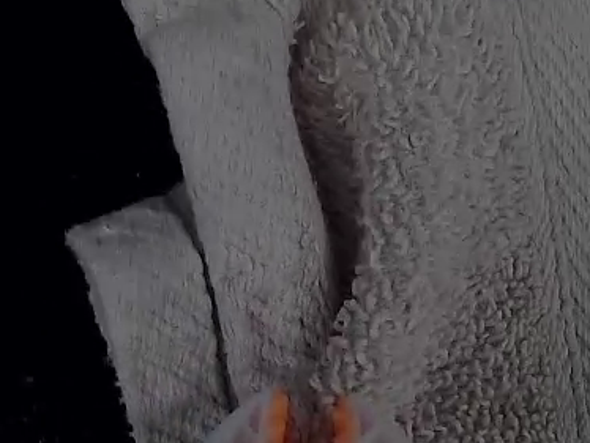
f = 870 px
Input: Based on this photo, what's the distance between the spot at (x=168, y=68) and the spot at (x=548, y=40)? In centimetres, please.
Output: 6.6 cm
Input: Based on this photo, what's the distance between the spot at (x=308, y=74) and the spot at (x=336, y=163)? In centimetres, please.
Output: 1.5 cm
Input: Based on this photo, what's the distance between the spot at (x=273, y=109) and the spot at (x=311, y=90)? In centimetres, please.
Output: 1.1 cm
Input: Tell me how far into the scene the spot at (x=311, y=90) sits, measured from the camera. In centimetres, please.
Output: 13.4 cm
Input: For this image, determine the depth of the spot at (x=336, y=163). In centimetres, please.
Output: 13.3 cm
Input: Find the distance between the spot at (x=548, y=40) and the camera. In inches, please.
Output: 5.7 in
